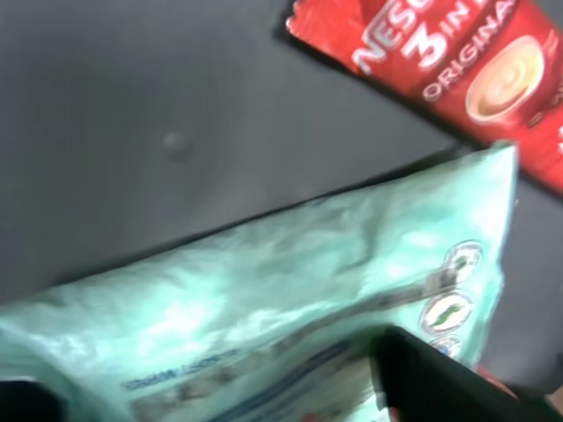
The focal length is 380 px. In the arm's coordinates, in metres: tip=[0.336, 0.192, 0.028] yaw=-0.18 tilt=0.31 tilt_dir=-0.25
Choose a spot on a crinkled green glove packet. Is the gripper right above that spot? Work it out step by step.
Crinkled green glove packet: at (215, 333)
Where the gripper would land: (234, 346)
Error right in the image ≈ -0.008 m
Error up in the image ≈ 0.018 m
Image right, in the arm's axes = (cos(yaw), sin(yaw)) = (cos(-0.18), sin(-0.18)) = (0.984, -0.179)
Image up, in the arm's axes = (-sin(yaw), cos(yaw)) = (0.179, 0.984)
Move = error right × image right + error up × image up = -0.008 × (0.984, -0.179) + 0.018 × (0.179, 0.984) = (-0.005, 0.019) m
New position = tip + move = (0.336, 0.192) + (-0.005, 0.019) = (0.331, 0.211) m
Distance to move = √((-0.005)² + 0.019²) = 0.01965 m
Lined up (within 0.02 m)? 0.01965 < 0.02, so yes
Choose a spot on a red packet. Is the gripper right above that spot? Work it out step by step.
Red packet: at (473, 56)
Where the gripper would land: (234, 346)
Error right in the image ≈ 0.052 m
Error up in the image ≈ 0.067 m
Image right, in the arm's axes = (cos(yaw), sin(yaw)) = (cos(-0.18), sin(-0.18)) = (0.984, -0.179)
Image up, in the arm's axes = (-sin(yaw), cos(yaw)) = (0.179, 0.984)
Move = error right × image right + error up × image up = 0.052 × (0.984, -0.179) + 0.067 × (0.179, 0.984) = (0.063, 0.057) m
New position = tip + move = (0.336, 0.192) + (0.063, 0.057) = (0.399, 0.249) m
Distance to move = √(0.063² + 0.057²) = 0.085 m
Lined up (within 0.02 m)? 0.085 ≥ 0.02, so no
